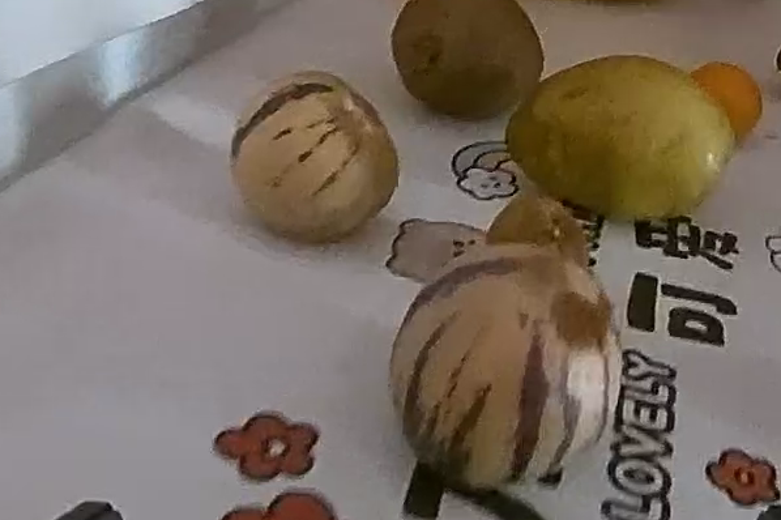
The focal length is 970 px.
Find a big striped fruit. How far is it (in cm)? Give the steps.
Pixel: (503, 386)
Endpoints: (476, 248), (530, 478)
Apparent span = √((530 − 476)² + (478 − 248)²) = 236 px
Real span ≈ 4.8 cm
Distance = focal length × real span / apparent span = 970 × 4.8 / 236 = 19.7 cm
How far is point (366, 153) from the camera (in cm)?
26.3
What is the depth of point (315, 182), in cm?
25.7
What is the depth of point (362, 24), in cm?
44.9
